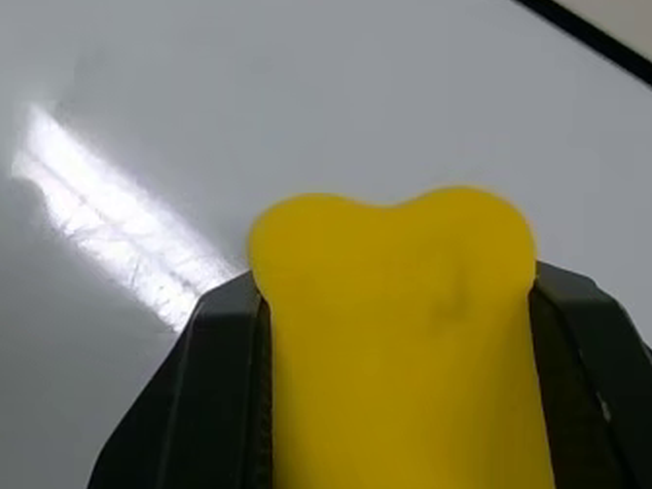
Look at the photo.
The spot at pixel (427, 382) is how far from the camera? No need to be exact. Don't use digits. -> Eighty-seven millimetres.
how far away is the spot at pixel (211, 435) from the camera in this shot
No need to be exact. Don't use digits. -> Sixty-six millimetres.
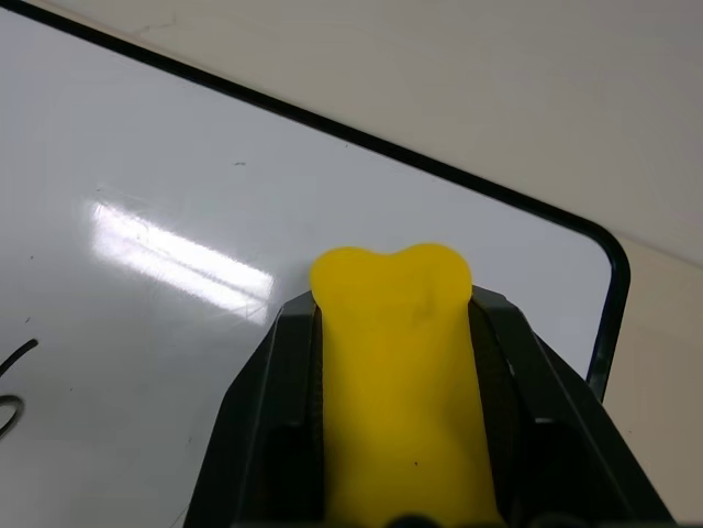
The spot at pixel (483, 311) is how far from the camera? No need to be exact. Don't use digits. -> Eighty-three millimetres.
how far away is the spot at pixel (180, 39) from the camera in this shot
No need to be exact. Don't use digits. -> One hundred thirty-eight millimetres.
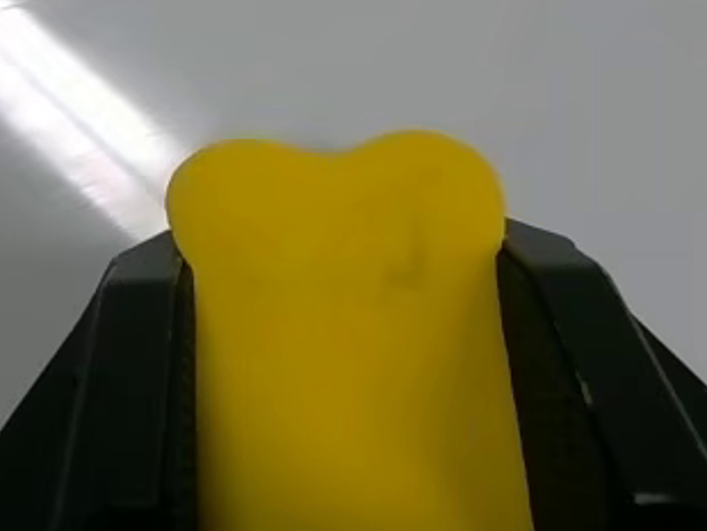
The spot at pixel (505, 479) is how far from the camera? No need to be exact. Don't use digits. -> Eighty-two millimetres.
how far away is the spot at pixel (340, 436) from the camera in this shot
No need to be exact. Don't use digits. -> Eighty-three millimetres.
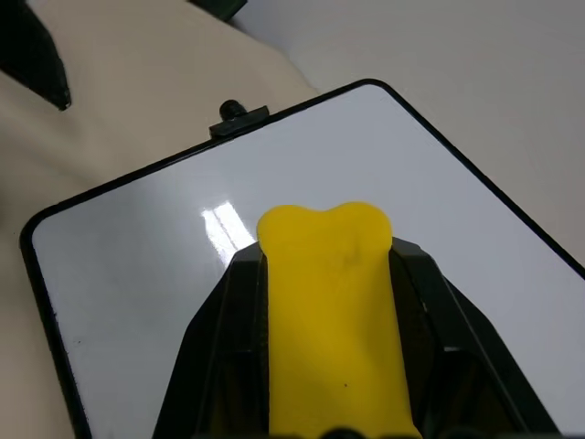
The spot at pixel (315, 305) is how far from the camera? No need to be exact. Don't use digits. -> Eighty-four millimetres.
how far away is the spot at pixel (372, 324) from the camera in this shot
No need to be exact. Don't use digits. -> Eighty-one millimetres.
